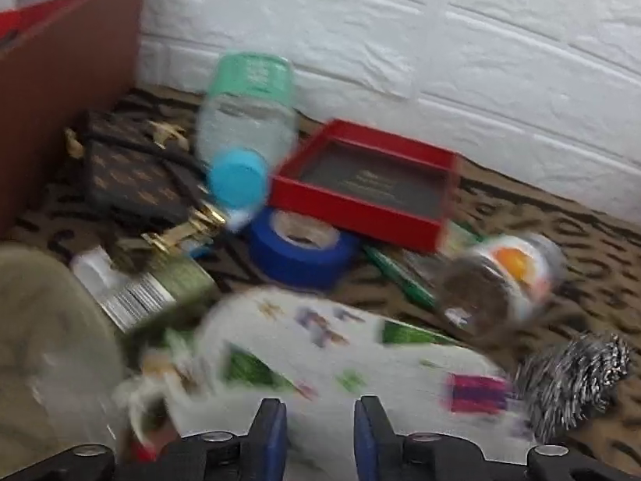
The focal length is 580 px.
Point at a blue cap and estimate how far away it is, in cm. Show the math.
Location: (239, 180)
Edges: (207, 178), (268, 178)
Apparent size = 268 − 207 = 61 px
True size ≈ 3.2 cm
Depth = focal length × true size / apparent size = 580 × 3.2 / 61 = 30.4 cm
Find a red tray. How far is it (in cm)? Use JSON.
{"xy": [372, 181], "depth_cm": 37.5}
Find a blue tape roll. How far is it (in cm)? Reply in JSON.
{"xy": [302, 247], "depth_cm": 30.2}
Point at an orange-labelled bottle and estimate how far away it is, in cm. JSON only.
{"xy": [504, 282], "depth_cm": 26.9}
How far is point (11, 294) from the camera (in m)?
0.174
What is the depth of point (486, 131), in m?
0.450
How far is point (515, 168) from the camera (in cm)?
46.6
